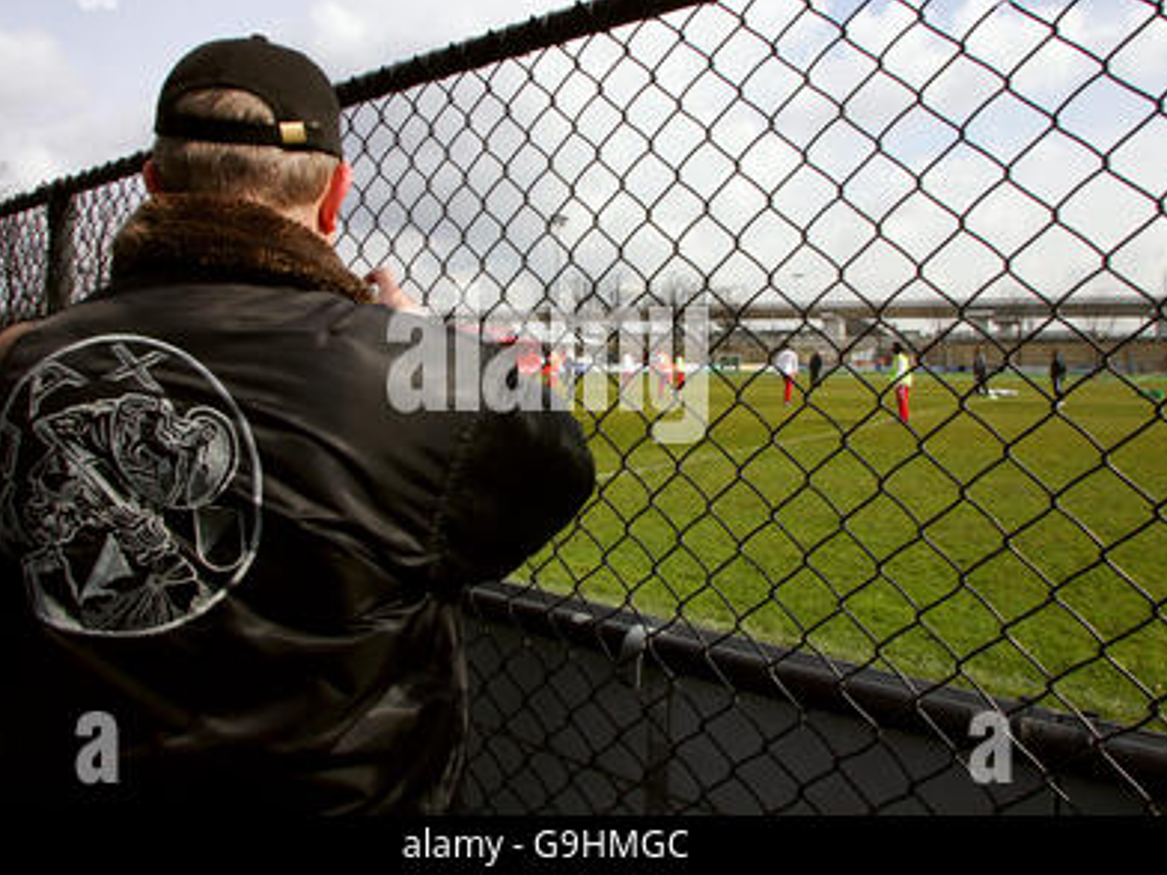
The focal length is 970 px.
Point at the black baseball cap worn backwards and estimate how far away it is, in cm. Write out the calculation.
Pixel: (263, 81)
Edges: (168, 81), (337, 111)
Span in pixels = √((337 − 168)² + (111 − 81)²) = 172 px
Real span ≈ 19.5 cm
Distance = focal length × real span / span in pixels = 970 × 19.5 / 172 = 110.0 cm
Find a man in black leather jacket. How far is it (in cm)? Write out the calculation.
Pixel: (245, 495)
Edges: (215, 805), (287, 49)
Span in pixels = √((287 − 215)² + (805 − 49)²) = 759 px
Real span ≈ 76.8 cm
Distance = focal length × real span / span in pixels = 970 × 76.8 / 759 = 98.2 cm
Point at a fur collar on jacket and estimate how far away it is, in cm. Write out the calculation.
Pixel: (227, 245)
Edges: (120, 230), (370, 290)
Span in pixels = √((370 − 120)² + (290 − 230)²) = 257 px
Real span ≈ 27.3 cm
Distance = focal length × real span / span in pixels = 970 × 27.3 / 257 = 103.0 cm
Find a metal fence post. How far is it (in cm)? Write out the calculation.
Pixel: (58, 248)
Edges: (58, 311), (61, 188)
Span in pixels = √((61 − 58)² + (311 − 188)²) = 123 px
Real span ≈ 32.0 cm
Distance = focal length × real span / span in pixels = 970 × 32.0 / 123 = 252.4 cm
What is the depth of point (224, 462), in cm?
95.1
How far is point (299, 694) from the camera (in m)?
0.963
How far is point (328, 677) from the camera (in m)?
0.972
